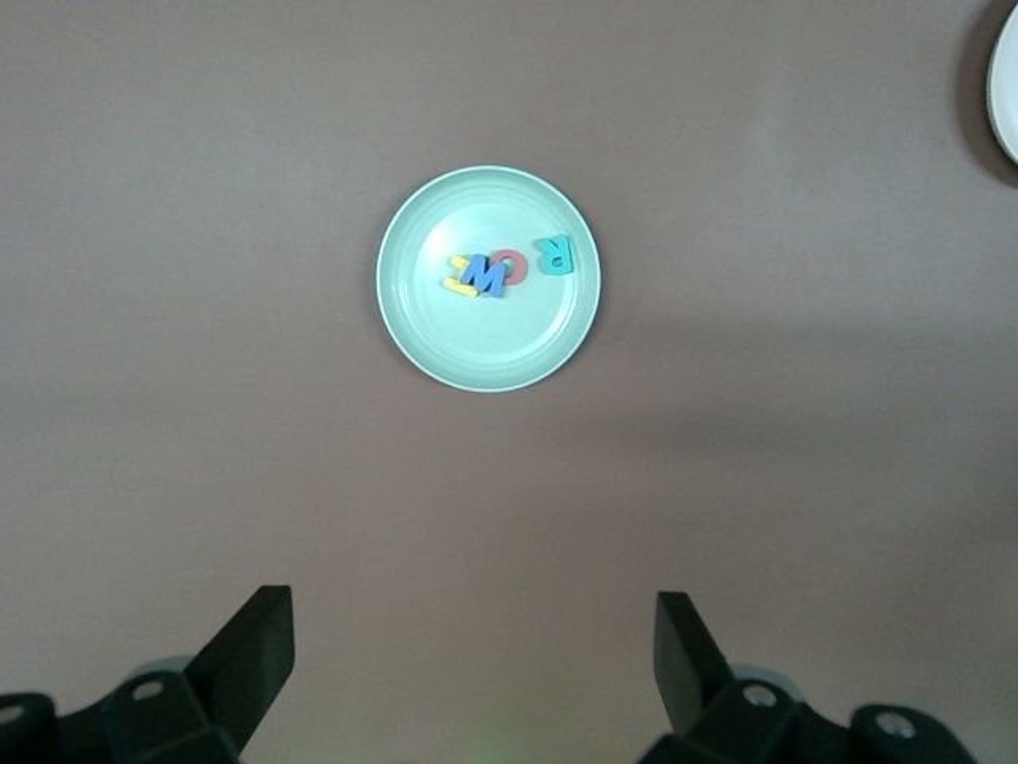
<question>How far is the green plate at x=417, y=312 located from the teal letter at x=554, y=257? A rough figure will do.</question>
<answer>135 mm</answer>
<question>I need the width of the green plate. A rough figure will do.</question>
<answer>200 mm</answer>
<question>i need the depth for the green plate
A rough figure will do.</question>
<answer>569 mm</answer>
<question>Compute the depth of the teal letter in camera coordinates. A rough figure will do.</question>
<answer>560 mm</answer>
